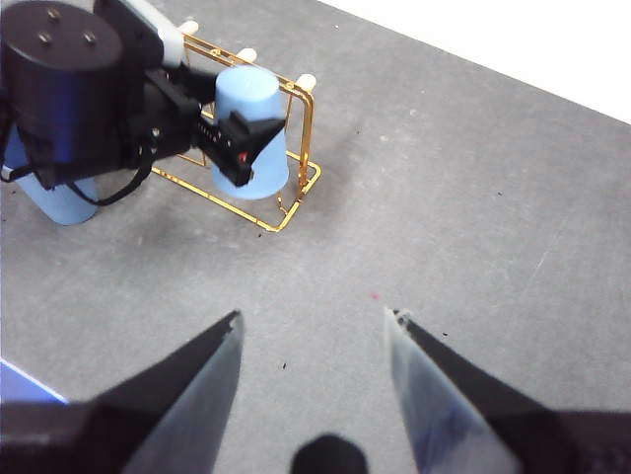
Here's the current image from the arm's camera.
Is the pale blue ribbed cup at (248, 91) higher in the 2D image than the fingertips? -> yes
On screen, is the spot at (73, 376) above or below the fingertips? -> below
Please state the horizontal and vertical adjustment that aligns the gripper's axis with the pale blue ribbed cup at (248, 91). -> 5.7 centimetres left; 5.2 centimetres up
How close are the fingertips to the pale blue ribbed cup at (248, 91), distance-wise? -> approx. 25.8 centimetres
